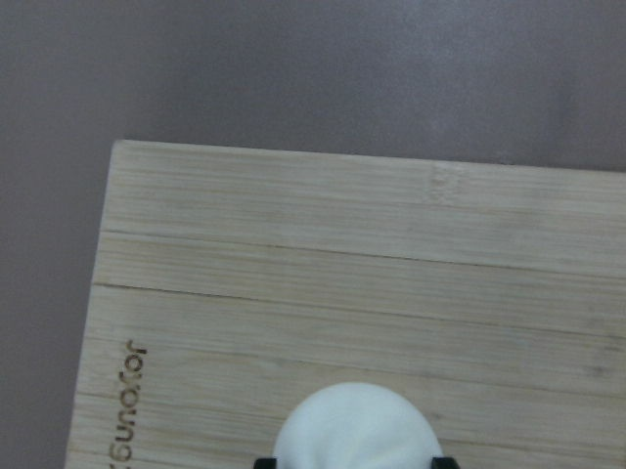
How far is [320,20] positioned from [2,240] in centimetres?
18.1

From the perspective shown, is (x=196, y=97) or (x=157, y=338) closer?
(x=157, y=338)

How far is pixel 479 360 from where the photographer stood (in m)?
0.174

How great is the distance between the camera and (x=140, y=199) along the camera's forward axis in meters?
0.194

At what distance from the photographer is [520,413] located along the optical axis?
0.559ft

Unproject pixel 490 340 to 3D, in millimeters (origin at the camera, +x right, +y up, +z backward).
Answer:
(68, -42, -174)

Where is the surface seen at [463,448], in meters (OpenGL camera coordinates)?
(0.056, -0.082, -0.170)

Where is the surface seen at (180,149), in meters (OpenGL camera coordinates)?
(-0.058, 0.036, -0.196)

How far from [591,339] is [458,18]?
5.87 inches

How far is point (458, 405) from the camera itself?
6.79 inches

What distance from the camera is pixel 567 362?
0.171 meters

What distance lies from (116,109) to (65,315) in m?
0.098

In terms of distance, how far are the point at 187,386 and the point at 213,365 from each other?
1.3 cm

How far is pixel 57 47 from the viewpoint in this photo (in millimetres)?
220

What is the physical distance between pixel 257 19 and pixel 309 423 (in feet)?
0.588

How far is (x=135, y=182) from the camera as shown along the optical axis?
19.6 cm

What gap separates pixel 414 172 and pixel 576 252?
0.229 ft

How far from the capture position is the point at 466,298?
177 millimetres

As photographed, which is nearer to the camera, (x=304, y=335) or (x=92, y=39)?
(x=304, y=335)

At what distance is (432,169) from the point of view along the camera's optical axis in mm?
185
